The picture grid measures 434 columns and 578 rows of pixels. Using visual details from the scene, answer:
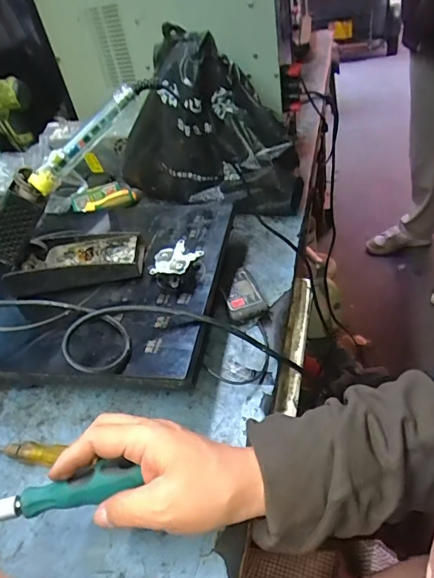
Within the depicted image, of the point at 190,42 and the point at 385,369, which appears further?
the point at 385,369

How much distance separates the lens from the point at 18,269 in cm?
53.0

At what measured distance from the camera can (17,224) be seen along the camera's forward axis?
0.489 m

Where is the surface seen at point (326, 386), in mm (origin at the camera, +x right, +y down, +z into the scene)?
(333, 297, 1350)

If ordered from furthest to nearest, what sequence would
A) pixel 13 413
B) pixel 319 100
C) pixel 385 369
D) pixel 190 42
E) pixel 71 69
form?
pixel 385 369 → pixel 319 100 → pixel 71 69 → pixel 190 42 → pixel 13 413

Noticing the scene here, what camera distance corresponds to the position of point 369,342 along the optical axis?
4.777 ft

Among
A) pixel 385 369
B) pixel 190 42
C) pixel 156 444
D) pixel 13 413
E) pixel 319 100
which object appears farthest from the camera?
pixel 385 369

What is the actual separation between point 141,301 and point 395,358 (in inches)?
45.83

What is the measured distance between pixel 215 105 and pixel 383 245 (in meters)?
1.344

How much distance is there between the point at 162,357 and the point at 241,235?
0.292 meters

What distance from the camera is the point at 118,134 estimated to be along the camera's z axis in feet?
2.584

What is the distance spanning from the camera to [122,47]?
2.482 feet

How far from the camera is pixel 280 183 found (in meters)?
0.640

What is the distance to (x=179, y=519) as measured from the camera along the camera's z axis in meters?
0.303

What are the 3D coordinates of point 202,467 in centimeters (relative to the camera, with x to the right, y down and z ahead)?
(-1.0, 12.8, 31.7)

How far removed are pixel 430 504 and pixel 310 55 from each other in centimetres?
142.0

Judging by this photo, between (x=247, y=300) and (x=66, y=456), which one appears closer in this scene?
(x=66, y=456)

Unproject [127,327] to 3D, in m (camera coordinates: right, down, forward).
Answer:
(-0.096, 0.041, 0.475)

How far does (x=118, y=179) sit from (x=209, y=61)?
312 mm

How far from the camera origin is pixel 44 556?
37.0cm

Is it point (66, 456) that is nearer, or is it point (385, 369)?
point (66, 456)

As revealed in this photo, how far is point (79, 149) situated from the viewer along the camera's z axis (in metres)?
0.462

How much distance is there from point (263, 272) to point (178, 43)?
0.335 metres
